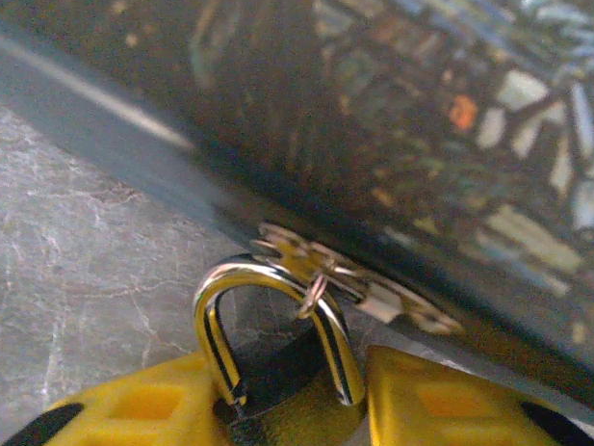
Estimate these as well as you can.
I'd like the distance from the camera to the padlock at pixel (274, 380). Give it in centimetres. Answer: 7.6 centimetres
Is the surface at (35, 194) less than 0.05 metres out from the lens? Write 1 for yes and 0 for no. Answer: 0
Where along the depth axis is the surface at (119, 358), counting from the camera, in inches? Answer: 3.6 inches
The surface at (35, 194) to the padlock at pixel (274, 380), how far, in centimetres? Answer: 7.4 centimetres
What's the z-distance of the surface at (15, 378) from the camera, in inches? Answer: 3.4 inches
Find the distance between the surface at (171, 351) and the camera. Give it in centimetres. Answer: 9.3 centimetres
